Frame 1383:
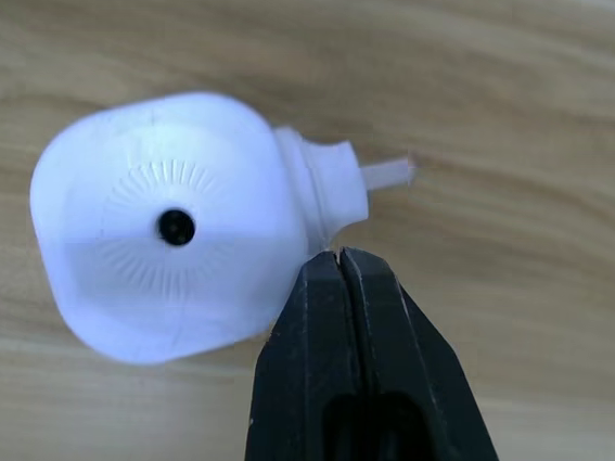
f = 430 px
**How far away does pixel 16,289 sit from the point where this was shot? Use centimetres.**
Approximately 11.8 centimeters.

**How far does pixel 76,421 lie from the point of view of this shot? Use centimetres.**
Approximately 12.4 centimeters.

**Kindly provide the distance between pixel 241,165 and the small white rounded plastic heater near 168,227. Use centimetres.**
Approximately 2.2 centimeters.

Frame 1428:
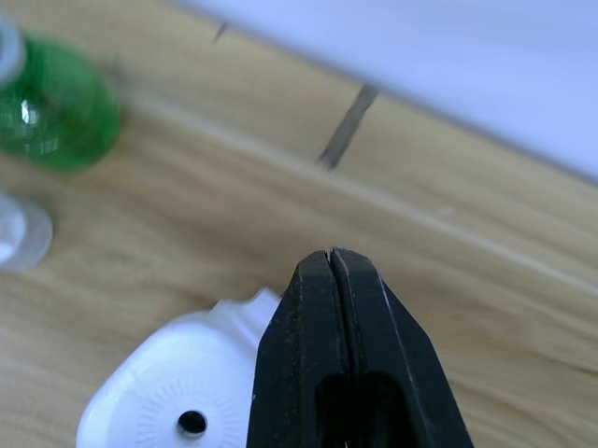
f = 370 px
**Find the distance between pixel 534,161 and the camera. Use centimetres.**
Approximately 18.3 centimeters.

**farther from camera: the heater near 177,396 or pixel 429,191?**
Pixel 429,191.

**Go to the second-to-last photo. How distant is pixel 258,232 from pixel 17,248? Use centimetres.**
Approximately 7.3 centimeters.

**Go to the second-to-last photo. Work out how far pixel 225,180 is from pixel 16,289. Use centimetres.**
Approximately 7.4 centimeters.

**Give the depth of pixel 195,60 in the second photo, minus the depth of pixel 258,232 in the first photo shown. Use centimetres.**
7.0 centimeters.

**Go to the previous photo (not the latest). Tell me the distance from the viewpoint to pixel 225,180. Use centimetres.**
Approximately 9.2 centimeters.

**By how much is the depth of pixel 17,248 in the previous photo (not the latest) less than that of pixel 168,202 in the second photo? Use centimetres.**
3.2 centimeters.

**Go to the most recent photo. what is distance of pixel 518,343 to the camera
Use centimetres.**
Approximately 16.4 centimeters.

